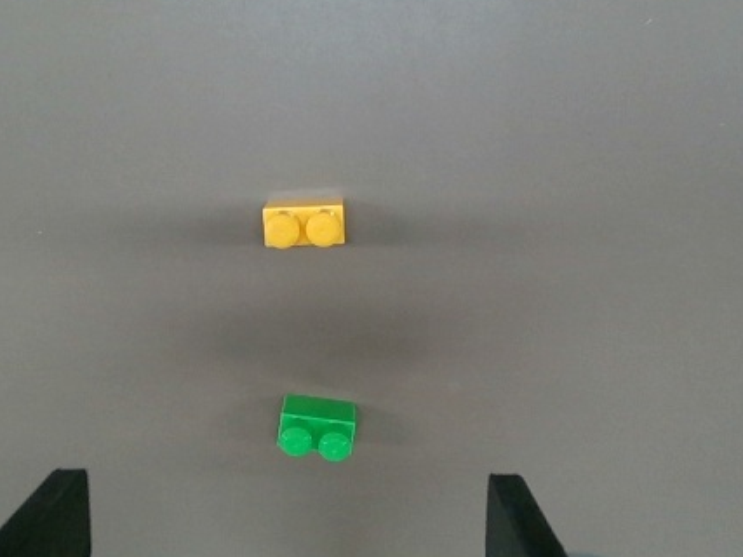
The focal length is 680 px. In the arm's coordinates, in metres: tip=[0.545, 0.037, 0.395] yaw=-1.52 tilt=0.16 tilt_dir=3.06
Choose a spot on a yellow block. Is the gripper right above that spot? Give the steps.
Yellow block: pixel (307, 220)
Where the gripper would land: (330, 188)
Gap right in the picture ≈ -0.018 m
Gap up in the picture ≈ -0.017 m
Picture right, in the arm's axes = (cos(yaw), sin(yaw)) = (cos(-1.52), sin(-1.52)) = (0.051, -0.999)
Picture up, in the arm's axes = (-sin(yaw), cos(yaw)) = (0.999, 0.051)
Move = gap right · picture right + gap up · picture up = -0.018 · (0.051, -0.999) + (-0.017) · (0.999, 0.051) = (-0.018, 0.017) m
Goal = tip + move = (0.545, 0.037) + (-0.018, 0.017) = (0.527, 0.054) m
Length of the move = √((-0.018)² + 0.017²) = 0.025 m
Lined up (within 0.02 m)? 0.025 ≥ 0.02, so no
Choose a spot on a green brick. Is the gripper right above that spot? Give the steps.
Green brick: pixel (315, 423)
Where the gripper would land: (330, 188)
Gap right in the picture ≈ -0.017 m
Gap up in the picture ≈ -0.187 m
Picture right, in the arm's axes = (cos(yaw), sin(yaw)) = (cos(-1.52), sin(-1.52)) = (0.051, -0.999)
Picture up, in the arm's axes = (-sin(yaw), cos(yaw)) = (0.999, 0.051)
Move = gap right · picture right + gap up · picture up = -0.017 · (0.051, -0.999) + (-0.187) · (0.999, 0.051) = (-0.188, 0.007) m
Goal = tip + move = (0.545, 0.037) + (-0.188, 0.007) = (0.357, 0.044) m
Length of the move = √((-0.188)² + 0.007²) = 0.188 m
Lined up (within 0.02 m)? 0.188 ≥ 0.02, so no
